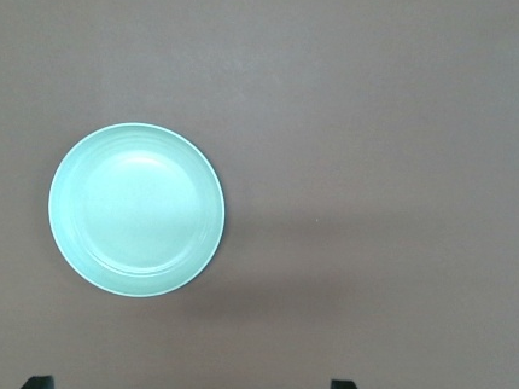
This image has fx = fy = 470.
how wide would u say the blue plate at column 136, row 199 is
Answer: 19.7 cm
